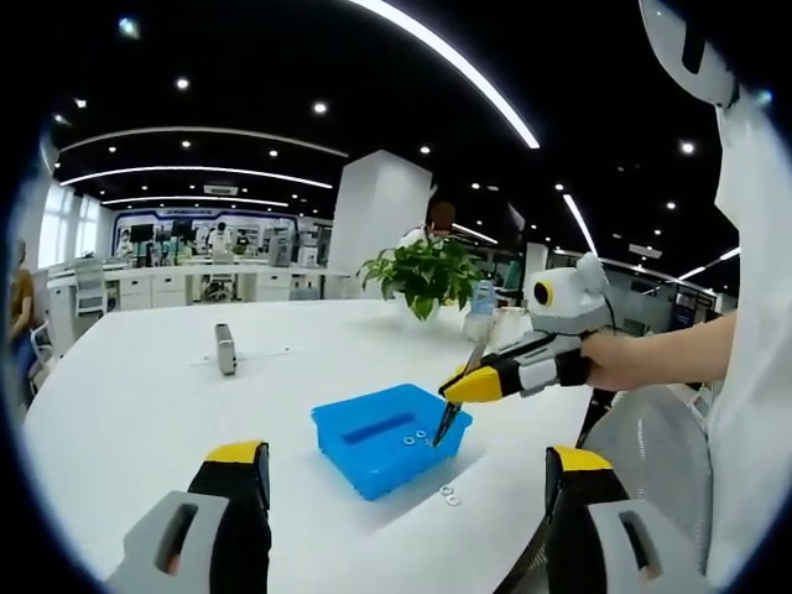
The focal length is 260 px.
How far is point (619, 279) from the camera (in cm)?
393.2
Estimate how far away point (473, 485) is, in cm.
25.3
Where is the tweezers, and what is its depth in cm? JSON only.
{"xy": [446, 422], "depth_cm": 22.1}
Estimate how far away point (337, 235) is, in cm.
352.8
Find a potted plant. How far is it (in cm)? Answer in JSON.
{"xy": [427, 276], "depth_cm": 73.8}
